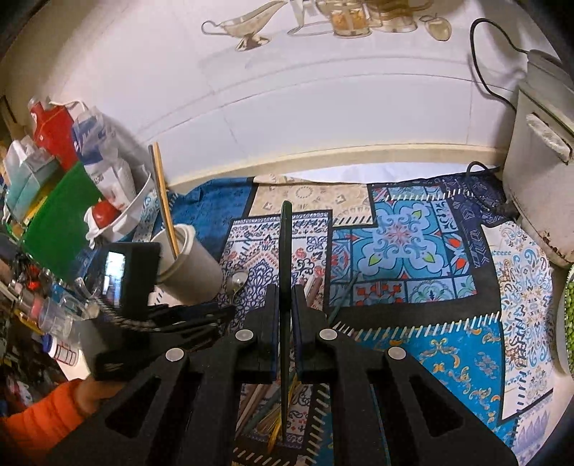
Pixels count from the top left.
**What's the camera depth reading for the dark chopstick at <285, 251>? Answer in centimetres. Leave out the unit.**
12

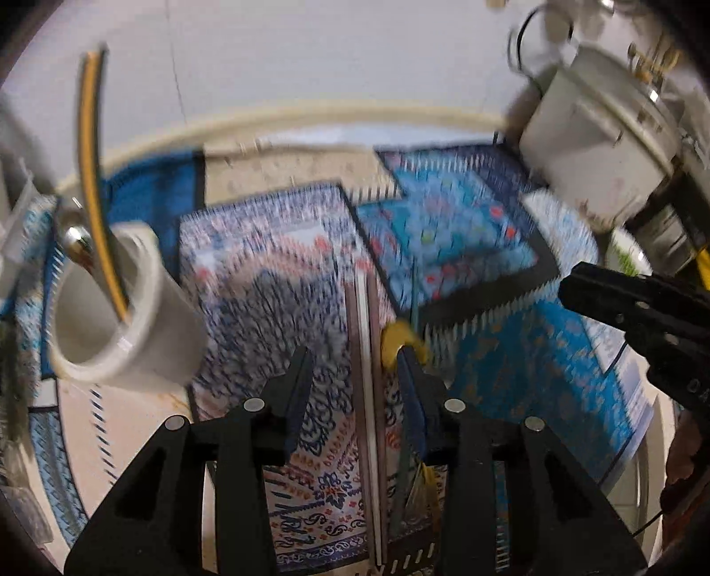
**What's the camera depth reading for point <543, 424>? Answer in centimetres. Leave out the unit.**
6

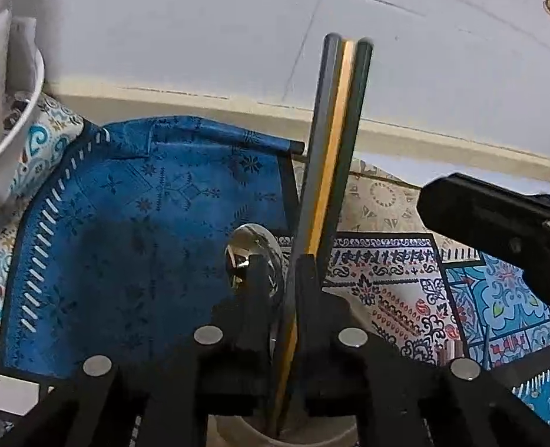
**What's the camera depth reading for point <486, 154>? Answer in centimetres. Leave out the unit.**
41

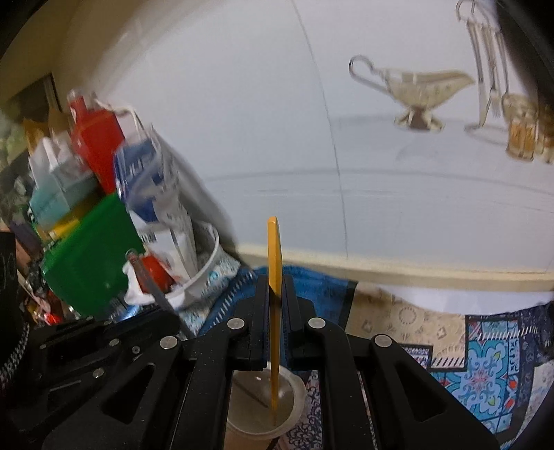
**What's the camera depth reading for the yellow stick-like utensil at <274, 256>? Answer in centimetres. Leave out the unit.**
11

